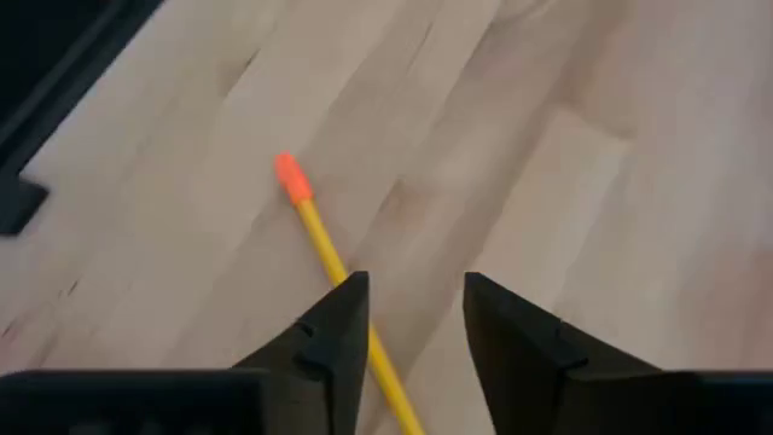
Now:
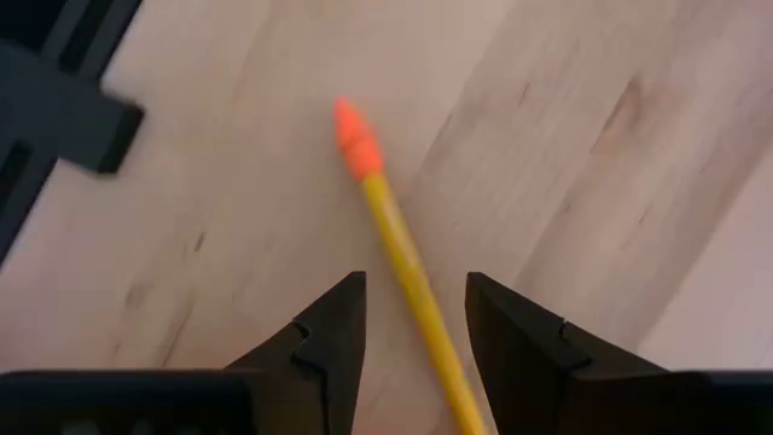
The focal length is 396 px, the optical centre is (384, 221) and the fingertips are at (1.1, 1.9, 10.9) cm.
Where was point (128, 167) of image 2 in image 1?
[28, 231]
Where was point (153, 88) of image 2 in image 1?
[59, 173]
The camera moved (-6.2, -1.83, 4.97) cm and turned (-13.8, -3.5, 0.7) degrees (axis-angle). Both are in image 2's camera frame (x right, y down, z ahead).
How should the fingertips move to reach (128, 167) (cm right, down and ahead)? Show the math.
In image 1: (28, 231)
Lens distortion: small
With the camera's turn undone = (28, 231) rotated by (13.8, 3.5, -0.7) degrees = (62, 140)
Disparity in x = 62 - 128 = -66 px
Pixels from centre = 62 - 384 = -322 px
Depth = (focal length * move right - pixels from centre * move ahead) / disparity = (396 * (-6.2) - (-322) * 4.97) / (-66) = (-2455.2 - (-1600.34)) / (-66) = -854.86 / (-66) = 13.0 cm
Right of the camera = (x - centre x) * depth / focal length = (128 - 384) * 13.0 / 396 = -8.4 cm
Down from the camera = (y - centre y) * depth / focal length = (167 - 221) * 13.0 / 396 = -1.8 cm
From the fingertips = (right, down, depth) - fingertips = (-8.4, -1.8, 13.0) - (1.1, 1.9, 10.9) = (-9.5, -3.7, 2.1) cm
Would the fingertips close on that exact spot? no
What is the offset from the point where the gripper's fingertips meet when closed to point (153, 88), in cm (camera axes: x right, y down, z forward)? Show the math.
In image 1: (59, 173)
Lens distortion: small
With the camera's turn undone = (59, 173) rotated by (13.8, 3.5, -0.7) degrees = (79, 80)
Disparity in x = 79 - 153 = -74 px
Pixels from centre = 79 - 384 = -305 px
Depth = (focal length * move right - pixels from centre * move ahead) / disparity = (396 * (-6.2) - (-305) * 4.97) / (-74) = (-2455.2 - (-1515.85)) / (-74) = -939.35 / (-74) = 12.7 cm
Right of the camera = (x - centre x) * depth / focal length = (153 - 384) * 12.7 / 396 = -7.4 cm
Down from the camera = (y - centre y) * depth / focal length = (88 - 221) * 12.7 / 396 = -4.3 cm
From the fingertips = (right, down, depth) - fingertips = (-7.4, -4.3, 12.7) - (1.1, 1.9, 10.9) = (-8.5, -6.2, 1.8) cm
Would the fingertips close on that exact spot? no
